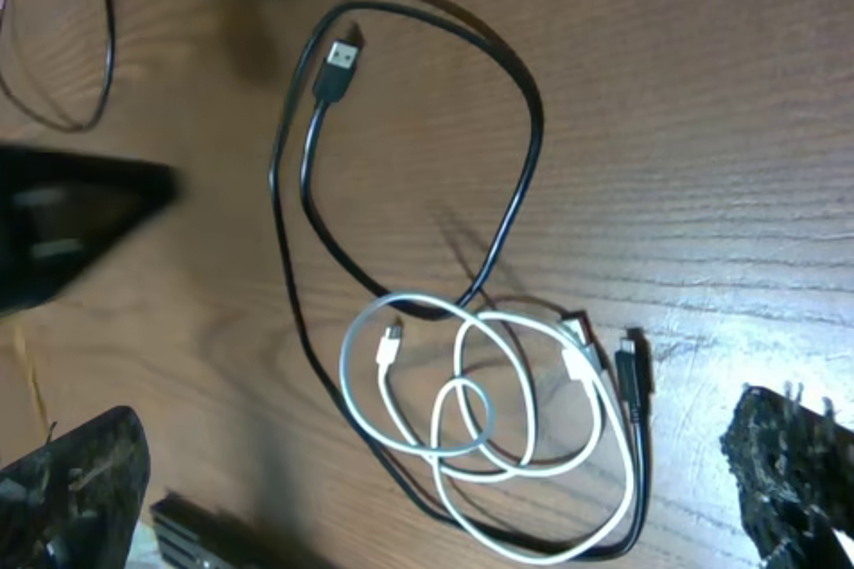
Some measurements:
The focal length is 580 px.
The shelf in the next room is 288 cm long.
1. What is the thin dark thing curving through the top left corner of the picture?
It looks like part of a black cable.
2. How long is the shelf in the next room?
The shelf in the next room is 288 cm long.
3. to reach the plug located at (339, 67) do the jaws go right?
no
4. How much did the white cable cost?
Can't tell from the photo.
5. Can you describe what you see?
A white cable and a black cable lie loosely coiled and overlapping on a brown wood-grain surface, with dark gripper parts at the edges of the view.
